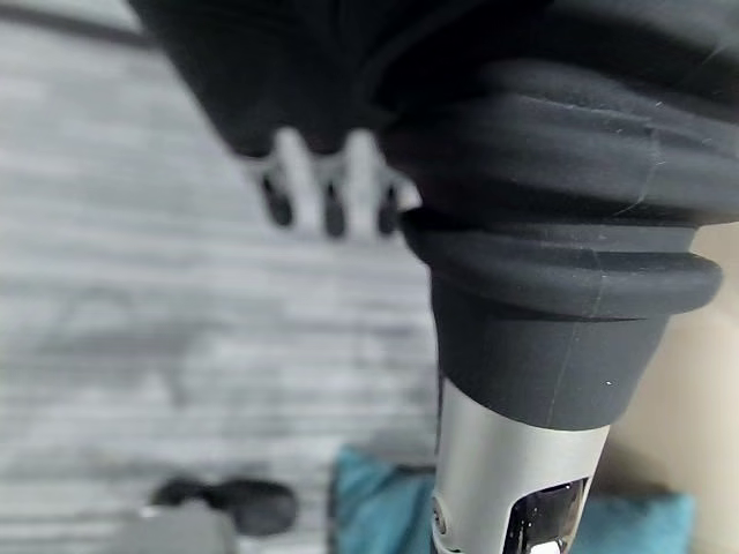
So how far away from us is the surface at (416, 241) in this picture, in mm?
It's roughly 84mm from the lens.
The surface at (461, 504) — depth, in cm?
Maybe 10.4cm.
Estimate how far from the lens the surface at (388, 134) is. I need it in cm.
7.9cm or so.
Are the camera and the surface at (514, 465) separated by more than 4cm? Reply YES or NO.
YES
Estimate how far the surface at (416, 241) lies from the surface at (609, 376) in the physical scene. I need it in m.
Just about 0.054m.
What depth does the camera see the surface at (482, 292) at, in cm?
Depth: 7.6cm.
